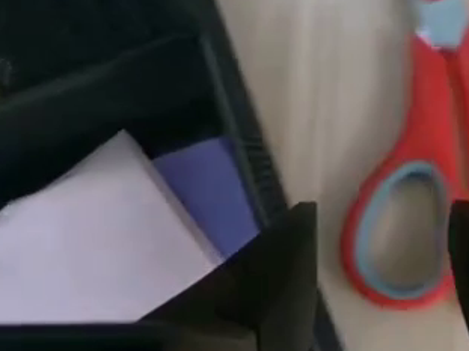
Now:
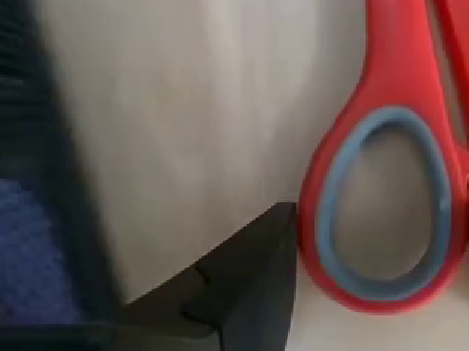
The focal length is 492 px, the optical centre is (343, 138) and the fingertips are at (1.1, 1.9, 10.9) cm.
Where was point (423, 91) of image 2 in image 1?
[441, 151]
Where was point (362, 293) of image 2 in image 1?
[388, 292]
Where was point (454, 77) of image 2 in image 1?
[466, 147]
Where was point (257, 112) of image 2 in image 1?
[315, 158]
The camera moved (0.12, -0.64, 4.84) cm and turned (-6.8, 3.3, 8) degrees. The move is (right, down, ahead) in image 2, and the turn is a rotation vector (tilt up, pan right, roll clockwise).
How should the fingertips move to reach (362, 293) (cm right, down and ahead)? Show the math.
Same point in image 1: (388, 292)
Lens distortion: small
Corrected for the turn = (388, 292) rotated by (6.8, -3.3, -8) degrees = (375, 224)
Parallax in y = 224 - 293 = -69 px
Pixels from centre = 224 - 138 = 86 px
Depth = (focal length * move down - pixels from centre * move ahead) / parallax = (492 * (-0.64) - 86 * 4.84) / (-69) = (-314.88 - 416.24) / (-69) = -731.12 / (-69) = 10.6 cm
Right of the camera = (x - centre x) * depth / focal length = (362 - 343) * 10.6 / 492 = 0.4 cm
Down from the camera = (y - centre y) * depth / focal length = (293 - 138) * 10.6 / 492 = 3.3 cm
From the fingertips = (right, down, depth) - fingertips = (0.4, 3.3, 10.6) - (1.1, 1.9, 10.9) = (-0.7, 1.4, -0.3) cm
Between the fingers? maybe
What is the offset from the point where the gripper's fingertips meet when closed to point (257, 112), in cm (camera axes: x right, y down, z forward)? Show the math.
Same point in image 1: (315, 158)
Lens distortion: small
Corrected for the turn = (315, 158) rotated by (6.8, -3.3, -8) degrees = (285, 105)
Parallax in x = 285 - 257 = 28 px
Pixels from centre = 285 - 343 = -58 px
Depth = (focal length * move right - pixels from centre * move ahead) / parallax = (492 * 0.12 - (-58) * 4.84) / 28 = (59.04 - (-280.72)) / 28 = 339.76 / 28 = 12.1 cm
Right of the camera = (x - centre x) * depth / focal length = (257 - 343) * 12.1 / 492 = -2.1 cm
Down from the camera = (y - centre y) * depth / focal length = (112 - 138) * 12.1 / 492 = -0.6 cm
From the fingertips = (right, down, depth) - fingertips = (-2.1, -0.6, 12.1) - (1.1, 1.9, 10.9) = (-3.2, -2.5, 1.2) cm
Between the fingers? no
